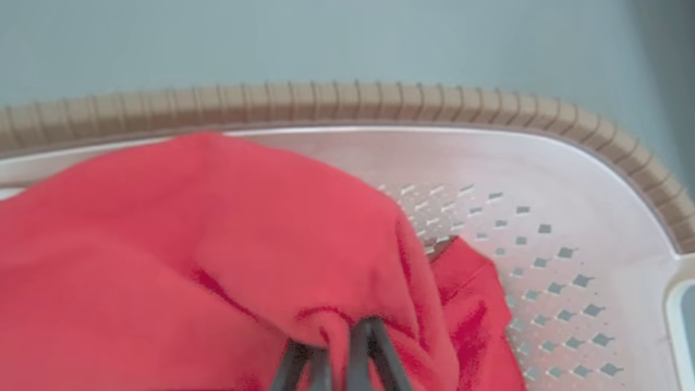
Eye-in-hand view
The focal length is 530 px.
| which nearer the basket at (284,105) or pixel (644,12) | basket at (284,105) |
| pixel (390,162) compared to pixel (551,23), nearer | pixel (390,162) |
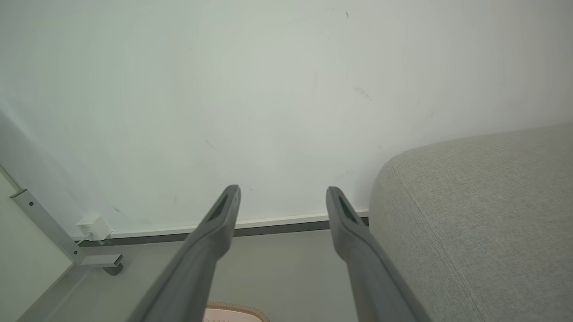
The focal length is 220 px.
| which nearer pixel (317,291) or pixel (517,187) | pixel (517,187) |
| the sofa at (483,210) compared to pixel (479,262), nearer | pixel (479,262) |
